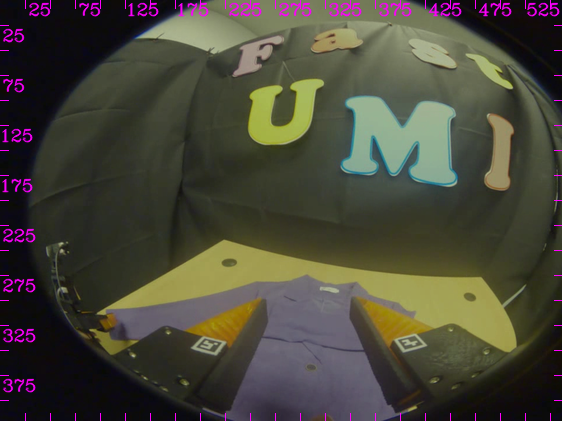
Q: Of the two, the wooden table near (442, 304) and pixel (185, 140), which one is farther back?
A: Pixel (185, 140), by depth.
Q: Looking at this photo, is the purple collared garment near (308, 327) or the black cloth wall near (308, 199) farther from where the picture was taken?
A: The black cloth wall sits farther back.
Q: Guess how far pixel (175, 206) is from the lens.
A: Depth: 96.6 cm.
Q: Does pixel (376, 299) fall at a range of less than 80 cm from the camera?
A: Yep
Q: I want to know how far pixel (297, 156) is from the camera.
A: 60.5 cm or so.
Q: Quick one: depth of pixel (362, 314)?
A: Depth: 10.5 cm.
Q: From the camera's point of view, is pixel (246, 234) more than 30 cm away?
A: Yep
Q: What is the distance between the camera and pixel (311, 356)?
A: Depth: 23.8 cm.
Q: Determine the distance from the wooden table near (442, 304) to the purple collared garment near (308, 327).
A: About 39.8 cm.
